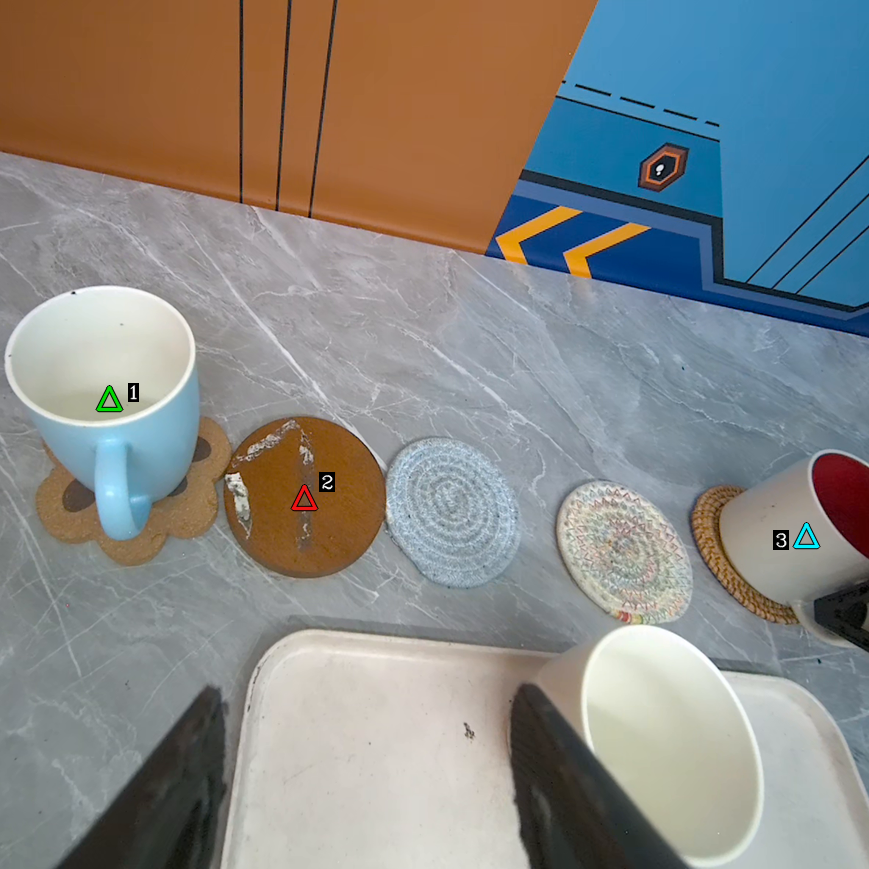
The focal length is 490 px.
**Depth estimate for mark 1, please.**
11.9 inches.

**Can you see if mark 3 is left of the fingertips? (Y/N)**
N.

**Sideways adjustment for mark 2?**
Left by 1.6 inches.

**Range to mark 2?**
13.0 inches.

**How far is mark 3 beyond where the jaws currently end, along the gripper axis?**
7.8 inches.

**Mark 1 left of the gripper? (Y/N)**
Y.

